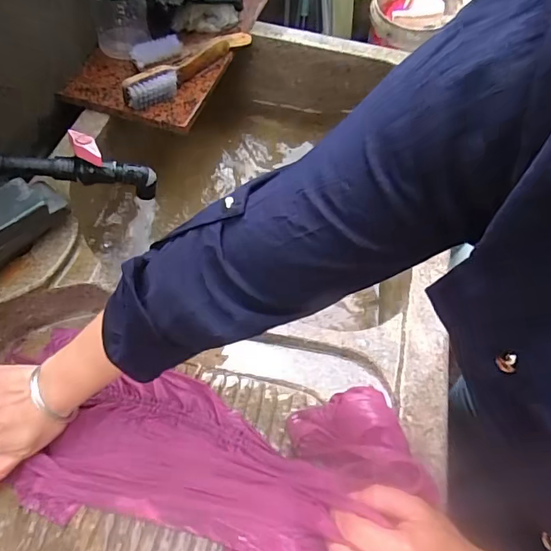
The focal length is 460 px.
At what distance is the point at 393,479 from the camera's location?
1.312ft

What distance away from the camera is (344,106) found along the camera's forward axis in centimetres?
88.5

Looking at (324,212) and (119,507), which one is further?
(119,507)

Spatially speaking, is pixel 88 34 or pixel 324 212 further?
pixel 88 34

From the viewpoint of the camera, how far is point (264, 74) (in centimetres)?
91.8

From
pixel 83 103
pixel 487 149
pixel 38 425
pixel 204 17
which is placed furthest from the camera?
pixel 204 17

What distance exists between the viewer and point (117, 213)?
70.5 centimetres

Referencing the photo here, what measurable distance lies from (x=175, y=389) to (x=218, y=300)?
0.715ft

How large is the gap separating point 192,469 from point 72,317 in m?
0.234

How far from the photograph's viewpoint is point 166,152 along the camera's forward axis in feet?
2.708

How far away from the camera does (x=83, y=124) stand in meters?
0.636

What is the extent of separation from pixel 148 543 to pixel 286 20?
156.3 cm

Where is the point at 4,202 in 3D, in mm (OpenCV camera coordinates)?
(-292, -79, 458)

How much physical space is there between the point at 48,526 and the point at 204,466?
0.155 metres

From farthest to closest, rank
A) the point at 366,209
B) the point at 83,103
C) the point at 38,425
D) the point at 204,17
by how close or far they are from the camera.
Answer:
the point at 204,17 → the point at 83,103 → the point at 38,425 → the point at 366,209

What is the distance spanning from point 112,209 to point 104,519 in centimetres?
45.3

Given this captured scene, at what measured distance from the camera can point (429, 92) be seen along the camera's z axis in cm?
20.1

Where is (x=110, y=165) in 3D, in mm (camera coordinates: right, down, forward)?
(-198, -131, 519)

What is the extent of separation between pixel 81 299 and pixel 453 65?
46.6cm

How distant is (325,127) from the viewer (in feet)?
3.003

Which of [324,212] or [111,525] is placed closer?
[324,212]

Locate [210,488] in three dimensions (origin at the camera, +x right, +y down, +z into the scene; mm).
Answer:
(-65, 197, 434)

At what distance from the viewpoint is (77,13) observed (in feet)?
2.041
